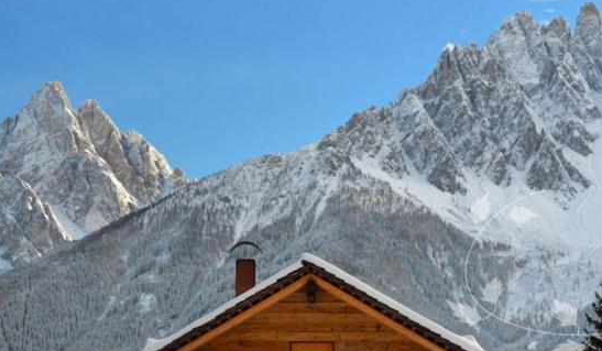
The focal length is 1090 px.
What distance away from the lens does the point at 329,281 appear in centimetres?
2919

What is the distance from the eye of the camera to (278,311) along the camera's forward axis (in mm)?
29653

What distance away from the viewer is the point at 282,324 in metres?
29.7

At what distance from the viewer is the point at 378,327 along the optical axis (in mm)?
29615

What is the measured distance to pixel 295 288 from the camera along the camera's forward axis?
29033 millimetres

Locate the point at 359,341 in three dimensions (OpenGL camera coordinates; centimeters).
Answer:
(159, -453, -2957)

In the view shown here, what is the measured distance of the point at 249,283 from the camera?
33.3 m

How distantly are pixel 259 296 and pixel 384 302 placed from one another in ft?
11.0

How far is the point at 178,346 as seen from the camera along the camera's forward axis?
28626 mm

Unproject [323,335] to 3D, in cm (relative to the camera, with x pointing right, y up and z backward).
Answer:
(60, -436, -2966)

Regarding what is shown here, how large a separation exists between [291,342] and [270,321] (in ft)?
2.70

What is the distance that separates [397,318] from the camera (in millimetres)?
28678

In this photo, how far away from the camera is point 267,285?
93.7 ft

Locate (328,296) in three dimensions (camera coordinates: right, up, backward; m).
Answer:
(0.75, -3.31, -29.74)
